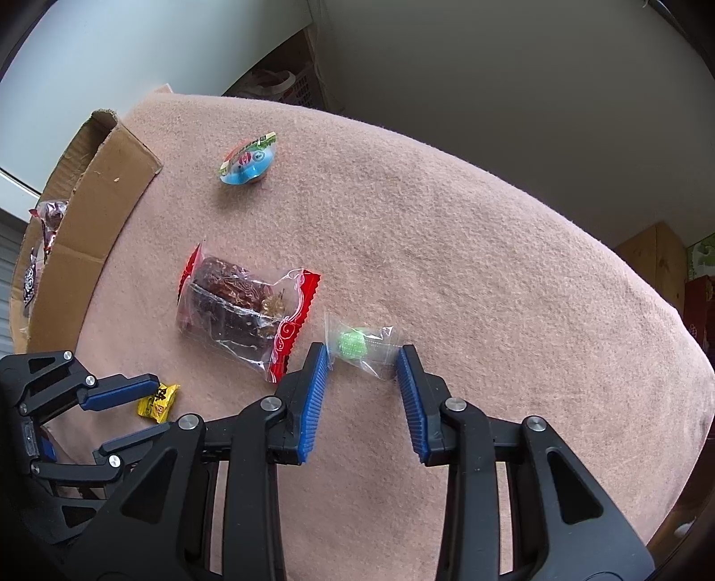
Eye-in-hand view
**The spot at pixel x=324, y=213 from the spot at pixel x=247, y=371, distance (m)? Digits only.**
0.094

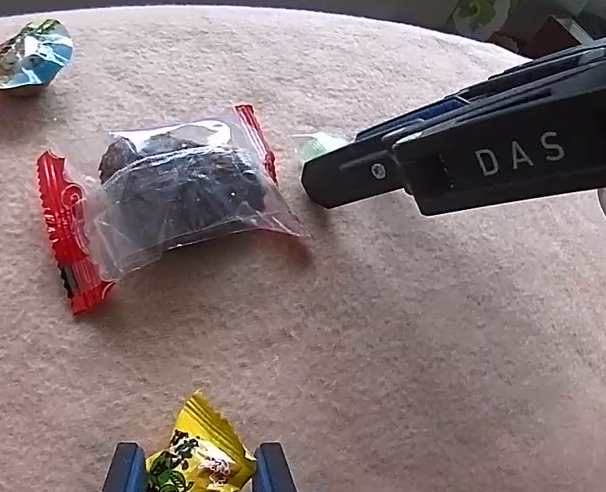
**The spot at pixel x=2, y=136 from the spot at pixel x=321, y=446, distance (m)? Digits only.**
0.151

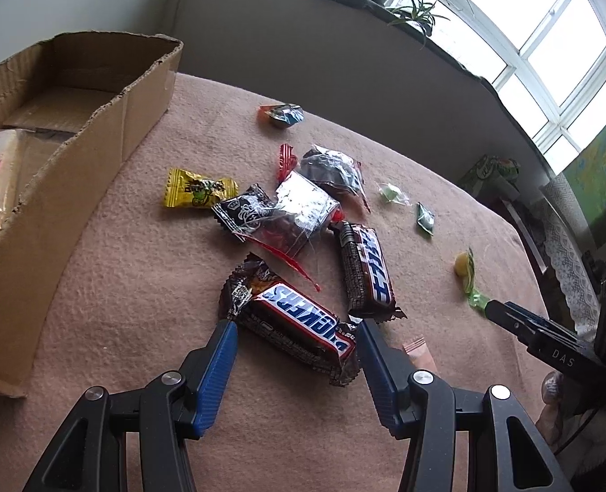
**The spot at pixel x=238, y=168 from the spot at pixel x=319, y=185, distance (m)? Digits only.**
0.062

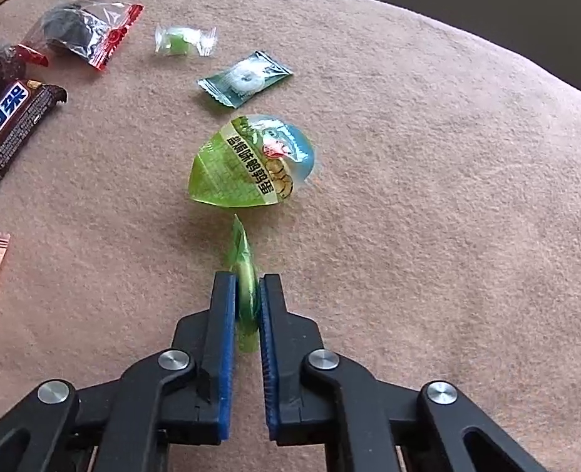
**The spot at pixel x=17, y=353 from the spot at pixel x=477, y=344, distance (m)? Digits only.**
0.179

